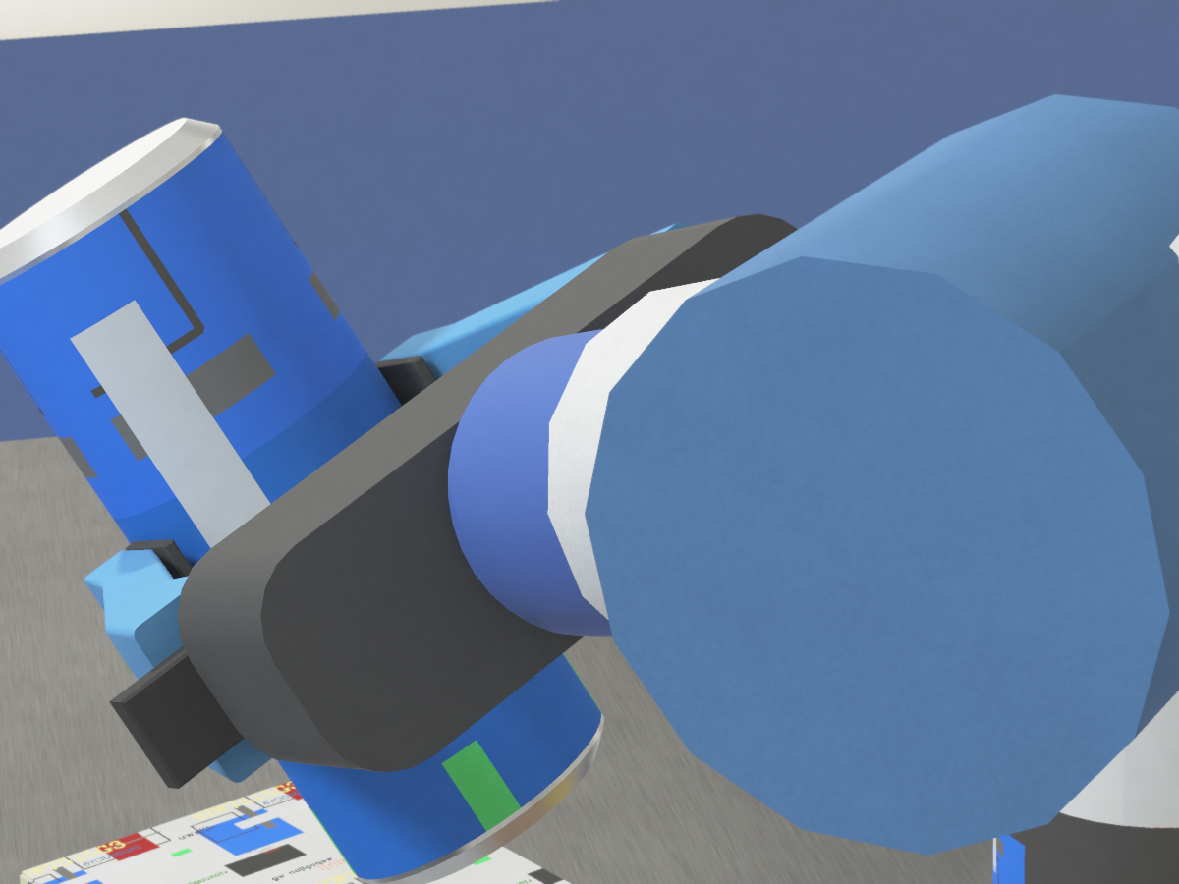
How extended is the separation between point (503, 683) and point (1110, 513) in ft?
0.538

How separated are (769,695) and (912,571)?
25 millimetres

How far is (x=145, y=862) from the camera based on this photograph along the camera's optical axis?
131.8 cm

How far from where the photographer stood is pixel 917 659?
1.352 ft

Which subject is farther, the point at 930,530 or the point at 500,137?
the point at 500,137

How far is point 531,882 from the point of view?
1295 millimetres

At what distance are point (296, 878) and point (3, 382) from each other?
266.1cm

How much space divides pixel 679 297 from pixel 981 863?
881mm

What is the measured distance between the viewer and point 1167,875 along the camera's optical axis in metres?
1.016

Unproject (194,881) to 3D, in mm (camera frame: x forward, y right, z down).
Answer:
(1303, -138, 153)

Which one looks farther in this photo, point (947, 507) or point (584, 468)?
point (584, 468)

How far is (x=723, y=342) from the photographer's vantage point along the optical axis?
0.411 meters

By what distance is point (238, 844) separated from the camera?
4.364 feet

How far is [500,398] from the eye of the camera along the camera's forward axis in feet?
1.733

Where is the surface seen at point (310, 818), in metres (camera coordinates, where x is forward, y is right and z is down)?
(1.349, -0.101, 0.136)

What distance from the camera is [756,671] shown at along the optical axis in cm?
42.3

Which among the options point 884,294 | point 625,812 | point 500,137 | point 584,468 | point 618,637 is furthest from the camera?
point 500,137

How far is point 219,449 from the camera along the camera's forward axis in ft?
2.063

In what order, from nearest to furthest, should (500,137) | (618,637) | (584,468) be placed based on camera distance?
(618,637), (584,468), (500,137)

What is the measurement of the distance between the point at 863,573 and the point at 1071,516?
2.6cm

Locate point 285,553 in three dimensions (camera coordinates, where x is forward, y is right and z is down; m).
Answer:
(0.529, -0.043, 0.016)

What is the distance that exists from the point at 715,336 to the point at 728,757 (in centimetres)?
5.1

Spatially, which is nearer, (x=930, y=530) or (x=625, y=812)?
(x=930, y=530)
